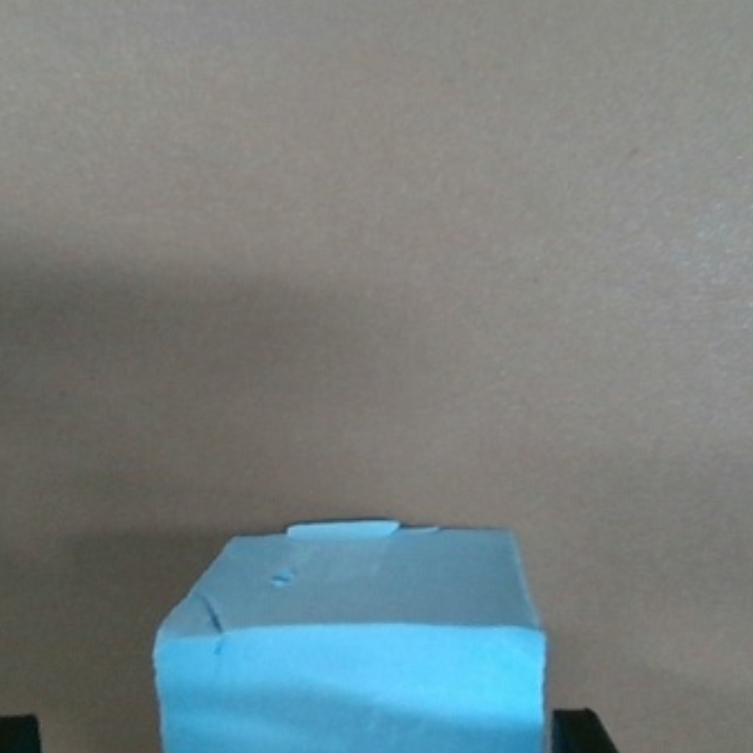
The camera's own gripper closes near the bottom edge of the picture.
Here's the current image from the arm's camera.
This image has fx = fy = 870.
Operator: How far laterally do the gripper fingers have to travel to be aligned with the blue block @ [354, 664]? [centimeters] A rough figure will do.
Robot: right 1 cm
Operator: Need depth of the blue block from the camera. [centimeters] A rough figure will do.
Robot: 13 cm
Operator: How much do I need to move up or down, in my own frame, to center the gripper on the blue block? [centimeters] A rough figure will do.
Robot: up 3 cm
